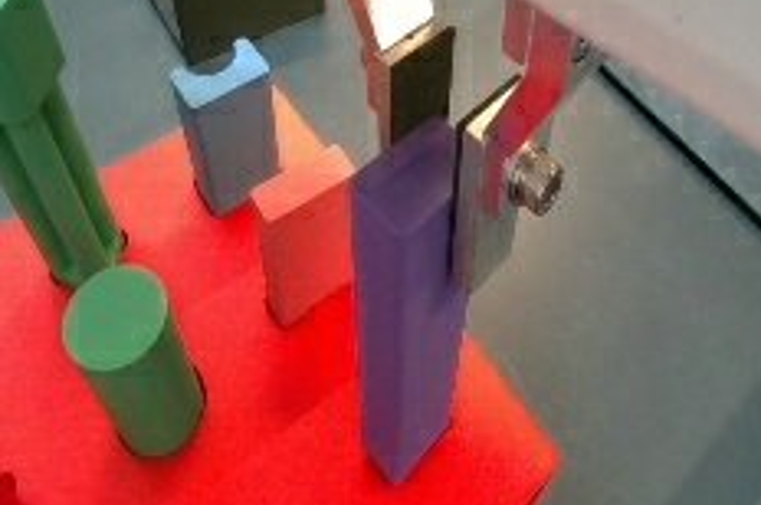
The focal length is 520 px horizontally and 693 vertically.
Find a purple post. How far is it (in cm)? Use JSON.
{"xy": [408, 313], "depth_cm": 14.3}
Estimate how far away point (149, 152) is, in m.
0.270
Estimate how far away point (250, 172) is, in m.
0.253
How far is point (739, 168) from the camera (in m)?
0.371
